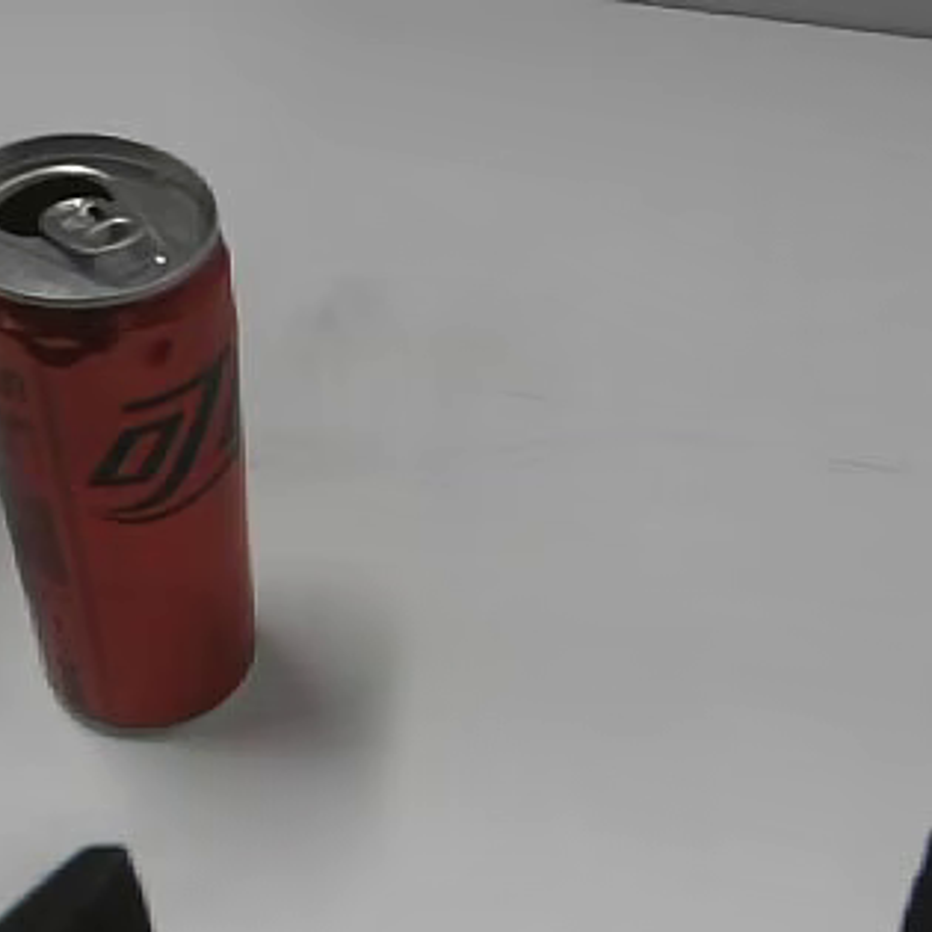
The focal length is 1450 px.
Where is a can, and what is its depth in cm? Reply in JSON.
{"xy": [81, 238], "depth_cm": 28.1}
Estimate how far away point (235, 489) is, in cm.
33.9
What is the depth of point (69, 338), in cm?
27.7
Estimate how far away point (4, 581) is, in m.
0.403
